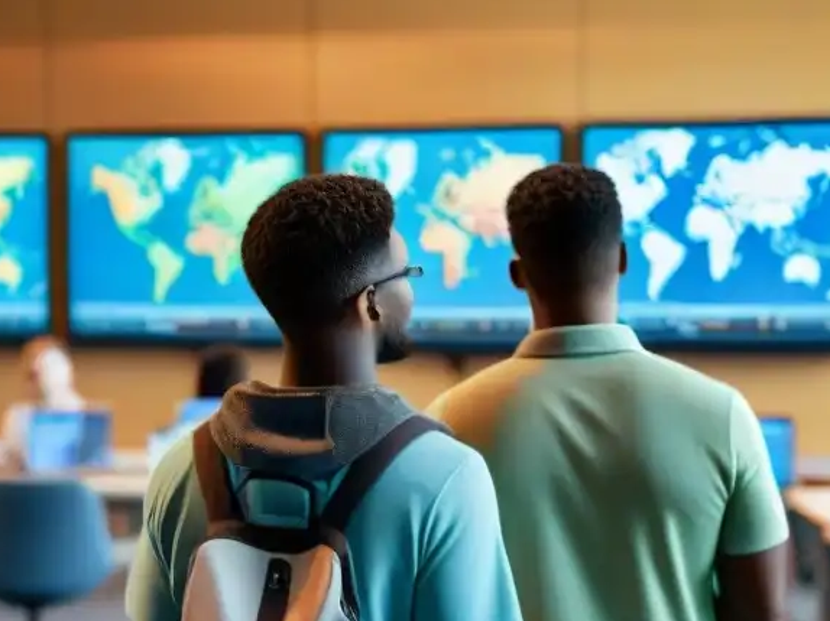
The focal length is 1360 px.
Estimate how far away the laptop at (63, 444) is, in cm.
570.3
